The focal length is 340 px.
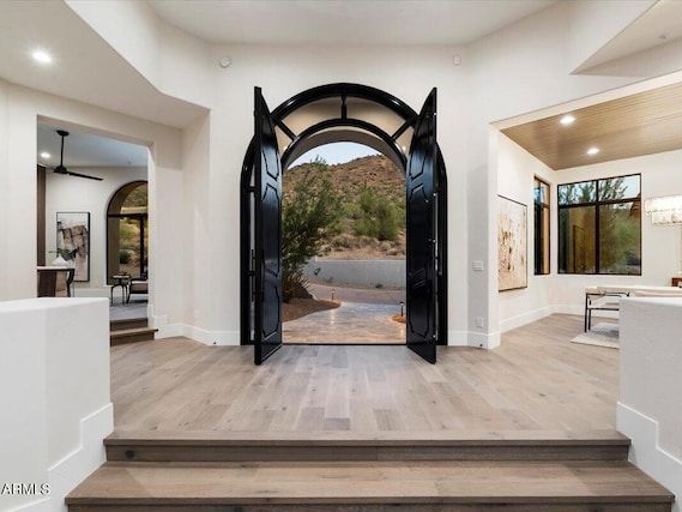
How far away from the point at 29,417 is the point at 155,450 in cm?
68

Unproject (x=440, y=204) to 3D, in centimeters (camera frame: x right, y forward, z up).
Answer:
(126, 423, 65)

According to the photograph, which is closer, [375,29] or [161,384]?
[161,384]

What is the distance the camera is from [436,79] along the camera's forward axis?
4.27m

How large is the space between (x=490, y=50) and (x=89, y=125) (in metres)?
4.94

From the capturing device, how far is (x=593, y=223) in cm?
669

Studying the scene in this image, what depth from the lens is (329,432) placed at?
2121mm

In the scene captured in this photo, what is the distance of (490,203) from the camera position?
4.10 m

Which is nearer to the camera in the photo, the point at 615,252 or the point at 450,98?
the point at 450,98

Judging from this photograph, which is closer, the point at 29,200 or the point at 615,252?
the point at 29,200

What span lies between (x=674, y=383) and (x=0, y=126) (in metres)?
6.03

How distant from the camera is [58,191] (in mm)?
8066

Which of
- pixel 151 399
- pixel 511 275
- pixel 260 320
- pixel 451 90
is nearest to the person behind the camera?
pixel 151 399

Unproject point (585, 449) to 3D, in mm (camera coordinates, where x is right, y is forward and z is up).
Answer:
(1503, 2040, -1183)

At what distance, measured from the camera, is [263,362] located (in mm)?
3549

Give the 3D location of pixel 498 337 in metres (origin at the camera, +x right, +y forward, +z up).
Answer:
(1.97, 4.19, -1.02)

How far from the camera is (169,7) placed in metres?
3.65

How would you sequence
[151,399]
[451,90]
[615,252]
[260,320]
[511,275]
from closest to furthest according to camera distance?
[151,399]
[260,320]
[451,90]
[511,275]
[615,252]

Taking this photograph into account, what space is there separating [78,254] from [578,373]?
9.87m

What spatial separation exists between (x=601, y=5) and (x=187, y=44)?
4.36 meters

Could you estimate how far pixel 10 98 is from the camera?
371 cm

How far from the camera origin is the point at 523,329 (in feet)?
17.4

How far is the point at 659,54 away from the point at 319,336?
5.10m
